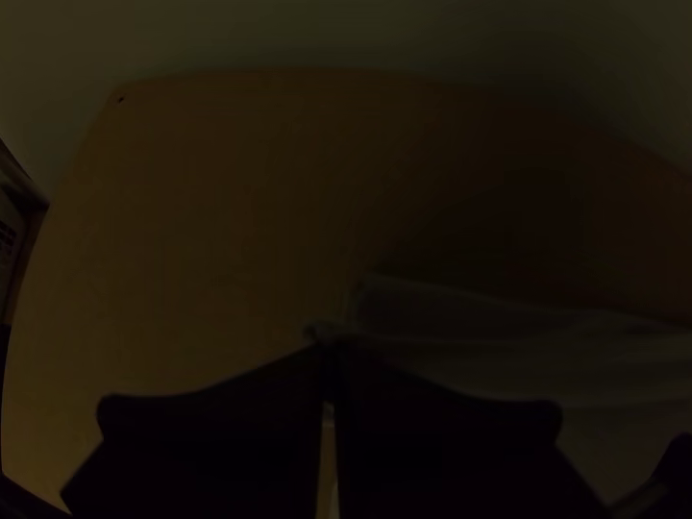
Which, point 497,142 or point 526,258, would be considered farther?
point 497,142

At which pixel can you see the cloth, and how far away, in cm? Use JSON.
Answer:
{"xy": [503, 357], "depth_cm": 15.5}

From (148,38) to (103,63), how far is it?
0.071 meters

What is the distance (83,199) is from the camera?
0.203 m

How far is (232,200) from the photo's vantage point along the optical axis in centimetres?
20.1

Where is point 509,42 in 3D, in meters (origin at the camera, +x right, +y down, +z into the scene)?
(0.144, -0.187, 0.216)

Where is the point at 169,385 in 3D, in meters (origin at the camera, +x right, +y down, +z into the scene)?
(-0.096, 0.070, 0.155)

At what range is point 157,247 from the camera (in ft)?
0.616

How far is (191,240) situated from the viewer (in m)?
0.190

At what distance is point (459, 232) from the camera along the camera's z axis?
0.641ft

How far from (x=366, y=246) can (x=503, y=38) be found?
8.70 inches

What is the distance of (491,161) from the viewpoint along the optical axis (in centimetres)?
21.8

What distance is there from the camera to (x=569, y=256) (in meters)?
0.191

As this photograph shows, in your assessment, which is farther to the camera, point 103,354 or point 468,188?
point 468,188

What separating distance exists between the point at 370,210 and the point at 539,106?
209 millimetres

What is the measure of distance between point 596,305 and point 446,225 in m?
0.116

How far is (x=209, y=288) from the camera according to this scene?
7.02 inches

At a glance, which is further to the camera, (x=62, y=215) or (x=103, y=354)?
(x=62, y=215)
